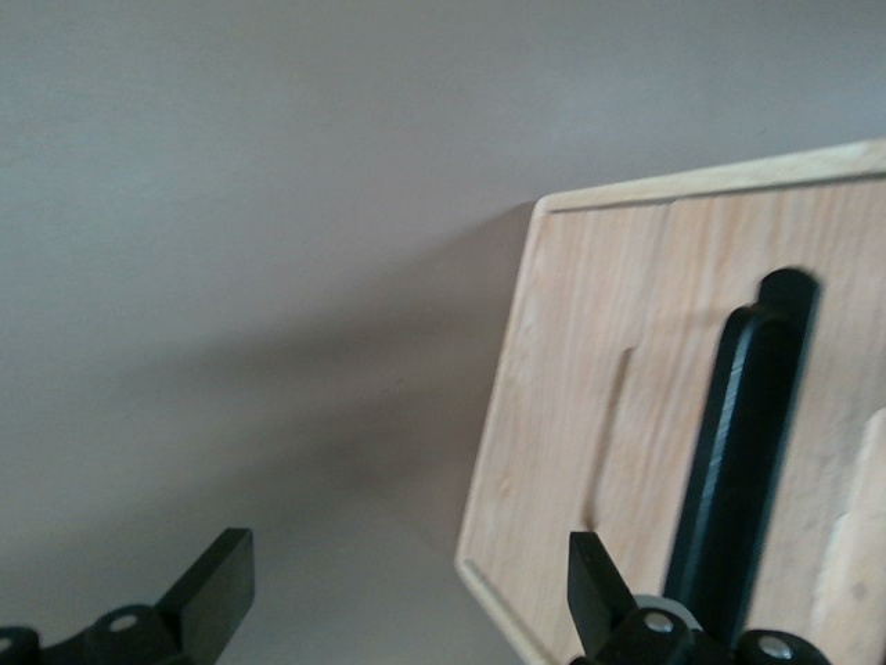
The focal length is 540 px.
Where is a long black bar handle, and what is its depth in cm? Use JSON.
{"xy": [764, 342], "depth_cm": 22.7}
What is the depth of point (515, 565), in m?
0.397
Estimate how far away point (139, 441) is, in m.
0.367
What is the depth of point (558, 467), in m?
0.373
